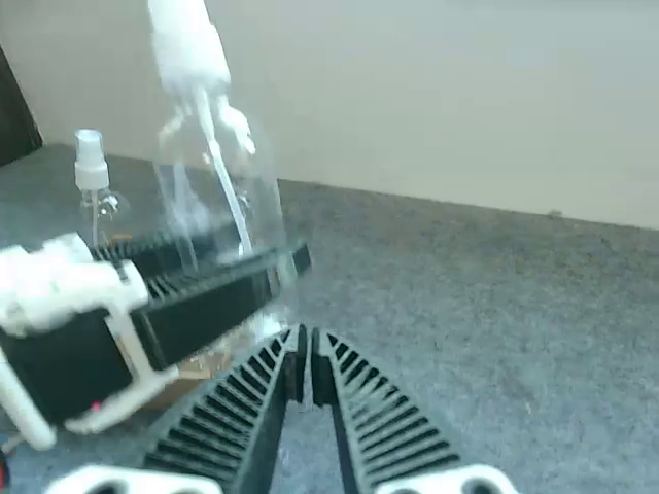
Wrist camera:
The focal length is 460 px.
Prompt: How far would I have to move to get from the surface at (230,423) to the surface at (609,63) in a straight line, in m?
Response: Just about 0.415 m.

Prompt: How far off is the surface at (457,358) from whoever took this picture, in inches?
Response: The surface at (457,358) sits about 13.0 in away.

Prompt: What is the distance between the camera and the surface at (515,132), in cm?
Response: Depth: 43.6 cm.

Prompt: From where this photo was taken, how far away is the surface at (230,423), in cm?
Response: The surface at (230,423) sits about 9.1 cm away.

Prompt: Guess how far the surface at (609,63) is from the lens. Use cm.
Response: 37.6 cm or so.

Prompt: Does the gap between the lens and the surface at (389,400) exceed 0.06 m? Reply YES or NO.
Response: YES

